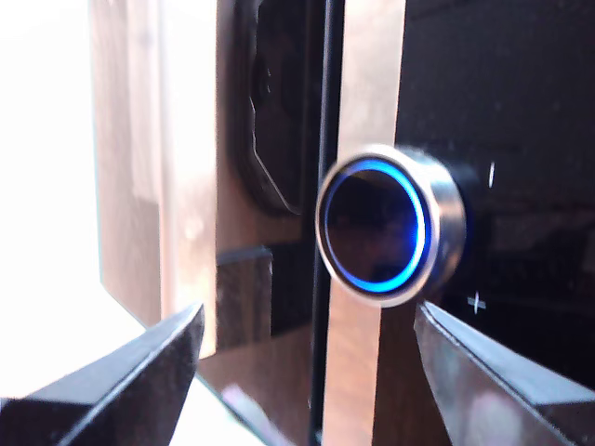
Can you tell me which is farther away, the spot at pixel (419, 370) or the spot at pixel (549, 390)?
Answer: the spot at pixel (419, 370)
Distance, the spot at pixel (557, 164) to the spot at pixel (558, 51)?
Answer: approximately 2.9 centimetres
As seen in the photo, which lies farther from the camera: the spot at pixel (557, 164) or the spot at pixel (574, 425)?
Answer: the spot at pixel (557, 164)
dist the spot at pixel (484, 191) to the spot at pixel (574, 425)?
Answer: approximately 7.4 centimetres
